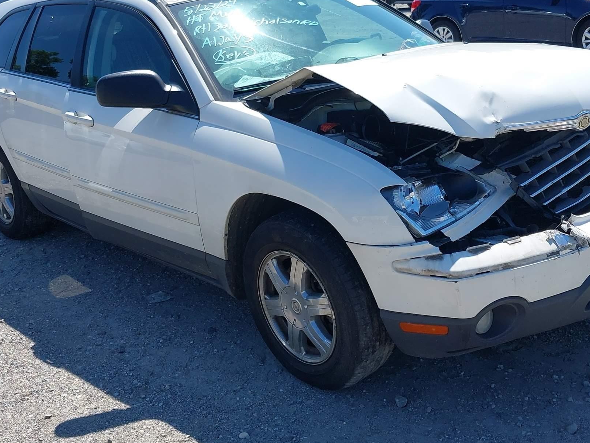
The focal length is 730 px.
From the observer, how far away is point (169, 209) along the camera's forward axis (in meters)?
3.92

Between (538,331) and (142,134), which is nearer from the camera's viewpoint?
(538,331)

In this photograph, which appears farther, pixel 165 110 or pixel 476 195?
pixel 165 110

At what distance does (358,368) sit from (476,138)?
114 cm

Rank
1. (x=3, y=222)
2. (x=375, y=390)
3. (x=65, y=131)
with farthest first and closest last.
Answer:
1. (x=3, y=222)
2. (x=65, y=131)
3. (x=375, y=390)

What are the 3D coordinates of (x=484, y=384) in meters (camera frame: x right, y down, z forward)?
(0.89, 0.76, 3.47)

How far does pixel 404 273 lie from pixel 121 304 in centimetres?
232

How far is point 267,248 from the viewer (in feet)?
11.2

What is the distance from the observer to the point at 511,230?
315cm

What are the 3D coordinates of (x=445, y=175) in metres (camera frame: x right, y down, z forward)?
(0.68, -0.21, 3.26)

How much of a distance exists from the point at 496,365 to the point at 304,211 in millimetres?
1239

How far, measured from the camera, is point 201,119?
367 centimetres

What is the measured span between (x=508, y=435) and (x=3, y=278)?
3667mm

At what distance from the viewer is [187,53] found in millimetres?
3846

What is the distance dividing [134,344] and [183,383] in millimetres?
566

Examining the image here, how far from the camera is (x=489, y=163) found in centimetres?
326

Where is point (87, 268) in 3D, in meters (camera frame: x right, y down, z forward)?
(-1.46, 0.33, 5.25)

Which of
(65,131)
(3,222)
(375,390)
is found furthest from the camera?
(3,222)

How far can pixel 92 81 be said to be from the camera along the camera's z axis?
4444 mm

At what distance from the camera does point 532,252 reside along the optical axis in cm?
291

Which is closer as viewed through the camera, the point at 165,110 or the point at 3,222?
the point at 165,110

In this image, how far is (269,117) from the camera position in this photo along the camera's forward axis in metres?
3.48

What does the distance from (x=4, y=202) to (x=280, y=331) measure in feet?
10.4
